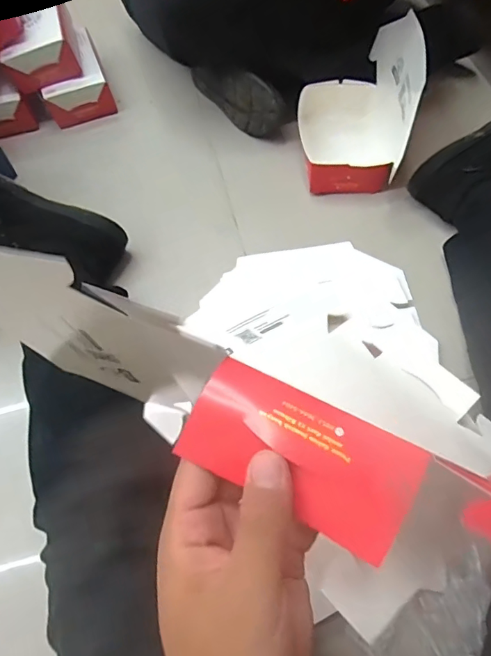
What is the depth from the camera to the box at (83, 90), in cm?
85.8
